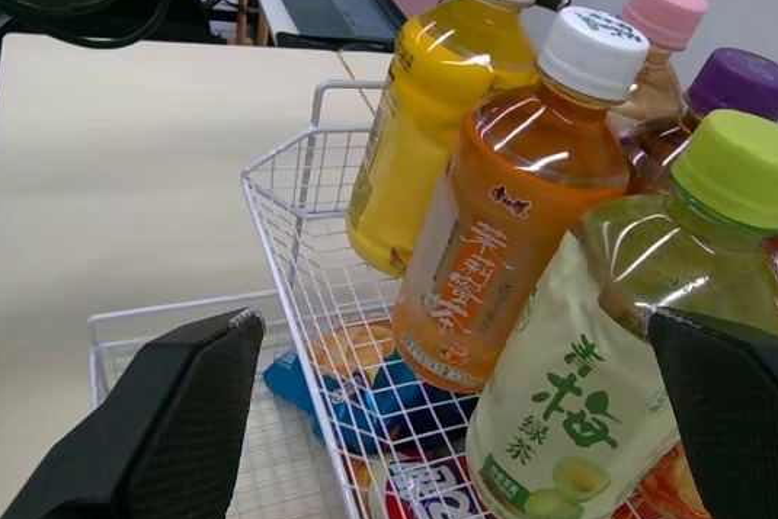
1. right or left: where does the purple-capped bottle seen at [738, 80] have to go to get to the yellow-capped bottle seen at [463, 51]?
left
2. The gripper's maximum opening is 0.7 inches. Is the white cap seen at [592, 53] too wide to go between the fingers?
yes
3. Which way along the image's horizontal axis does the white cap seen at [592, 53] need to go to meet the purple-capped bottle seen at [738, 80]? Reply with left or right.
right
